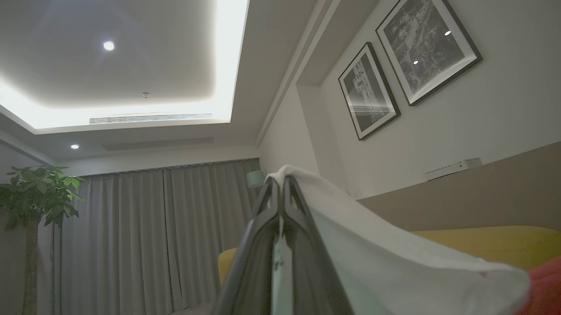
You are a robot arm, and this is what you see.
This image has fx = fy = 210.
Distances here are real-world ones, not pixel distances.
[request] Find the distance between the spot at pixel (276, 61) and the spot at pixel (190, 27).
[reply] 2.7 ft.
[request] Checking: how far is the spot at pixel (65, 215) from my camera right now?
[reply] 7.3 ft.
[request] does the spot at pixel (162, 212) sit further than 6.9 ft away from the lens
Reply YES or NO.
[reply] YES.
